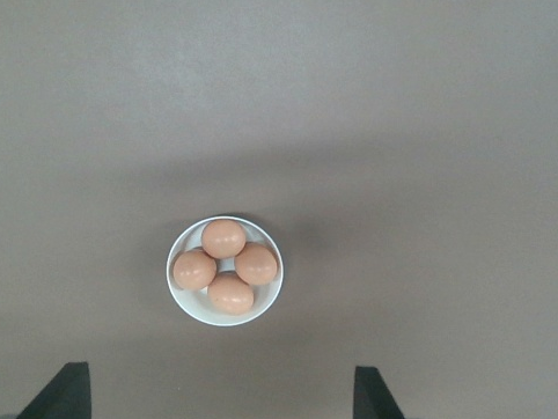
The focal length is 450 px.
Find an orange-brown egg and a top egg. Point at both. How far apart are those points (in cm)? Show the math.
Orange-brown egg: pixel (196, 269), depth ≈ 45.4 cm
Top egg: pixel (224, 236), depth ≈ 45.4 cm
Difference across the image ≈ 4.3 cm
Depth difference = 45.4 − 45.4 = 0.0 cm
Distance = √(difference across the image² + depth difference²) = √(4.3² + 0.0²) = 4.3 cm
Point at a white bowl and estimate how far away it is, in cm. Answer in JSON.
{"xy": [196, 302], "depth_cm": 47.8}
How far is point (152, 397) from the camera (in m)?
0.535
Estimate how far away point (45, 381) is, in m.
0.528
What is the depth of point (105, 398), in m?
0.534
